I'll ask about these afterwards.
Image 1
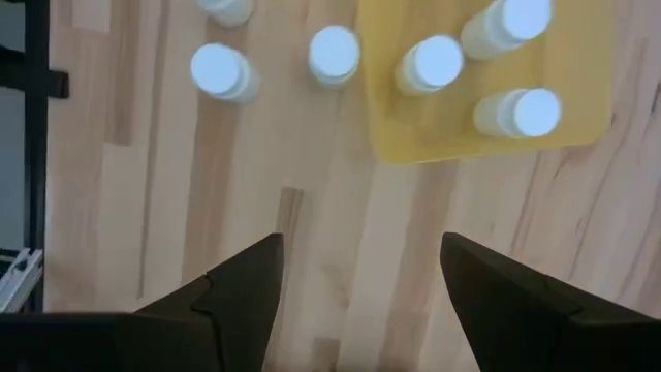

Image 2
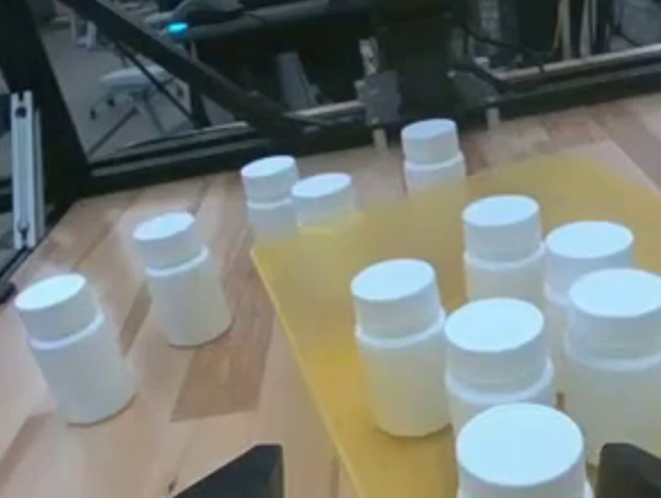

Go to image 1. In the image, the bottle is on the left.
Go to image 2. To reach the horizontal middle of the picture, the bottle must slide left.
